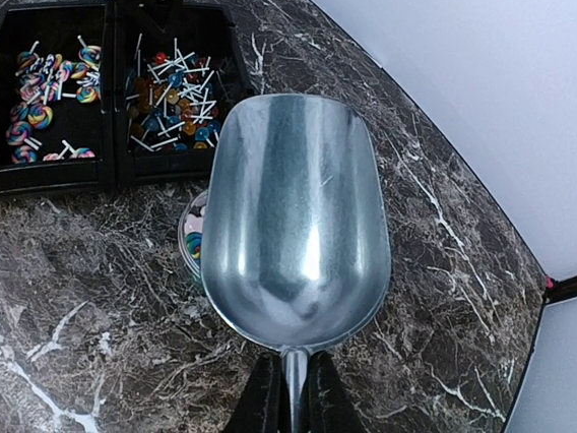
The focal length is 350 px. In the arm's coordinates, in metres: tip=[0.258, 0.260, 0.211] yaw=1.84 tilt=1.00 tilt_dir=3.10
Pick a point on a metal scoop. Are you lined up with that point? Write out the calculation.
Metal scoop: at (296, 247)
Where the gripper would land if it went straight down: (188, 357)
Gap right in the picture ≈ 0.000 m
Gap up in the picture ≈ 0.037 m
Picture right, in the arm's axes = (cos(yaw), sin(yaw)) = (cos(1.84), sin(1.84)) = (-0.266, 0.964)
Picture up, in the arm's axes = (-sin(yaw), cos(yaw)) = (-0.964, -0.266)
Move = gap right * picture right + gap up * picture up = 0.000 * (-0.266, 0.964) + 0.037 * (-0.964, -0.266) = (-0.036, -0.010) m
Target = tip + move = (0.258, 0.260) + (-0.036, -0.010) = (0.222, 0.250) m
Distance to move = sqrt((-0.036)^2 + (-0.010)^2) = 0.037 m
Lined up (within 0.02 m)? 0.037 >= 0.02, so no
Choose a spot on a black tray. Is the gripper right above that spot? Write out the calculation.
Black tray: at (56, 23)
Where the gripper would land if it went straight down: (188, 357)
Gap right in the picture ≈ -0.191 m
Gap up in the picture ≈ 0.273 m
Picture right, in the arm's axes = (cos(yaw), sin(yaw)) = (cos(1.84), sin(1.84)) = (-0.266, 0.964)
Picture up, in the arm's axes = (-sin(yaw), cos(yaw)) = (-0.964, -0.266)
Move = gap right * picture right + gap up * picture up = -0.191 * (-0.266, 0.964) + 0.273 * (-0.964, -0.266) = (-0.212, -0.257) m
Target = tip + move = (0.258, 0.260) + (-0.212, -0.257) = (0.046, 0.003) m
Distance to move = sqrt((-0.212)^2 + (-0.257)^2) = 0.333 m
Lined up (within 0.02 m)? 0.333 >= 0.02, so no
